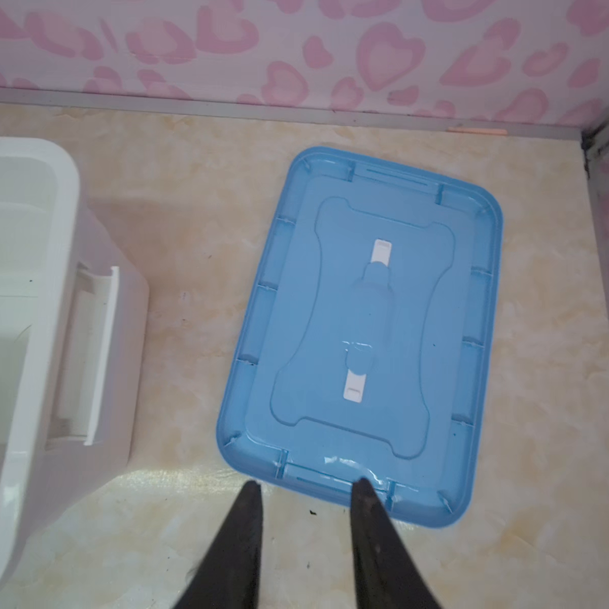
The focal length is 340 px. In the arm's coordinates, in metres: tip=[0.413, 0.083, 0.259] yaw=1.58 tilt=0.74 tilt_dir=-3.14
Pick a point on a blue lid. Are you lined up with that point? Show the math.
Blue lid: at (354, 392)
Going straight down, the gripper lands at: (297, 433)
Error right in the image: about 0.056 m
Error up in the image: about 0.036 m
Image right, in the arm's axes = (cos(yaw), sin(yaw)) = (cos(1.58), sin(1.58)) = (-0.009, 1.000)
Image up, in the arm's axes = (-sin(yaw), cos(yaw)) = (-1.000, -0.009)
Move = error right * image right + error up * image up = 0.056 * (-0.009, 1.000) + 0.036 * (-1.000, -0.009) = (-0.037, 0.056) m
Goal = tip + move = (0.413, 0.083) + (-0.037, 0.056) = (0.376, 0.139) m
Length of the move = sqrt((-0.037)^2 + 0.056^2) = 0.067 m
Lined up (within 0.02 m)? 0.067 >= 0.02, so no
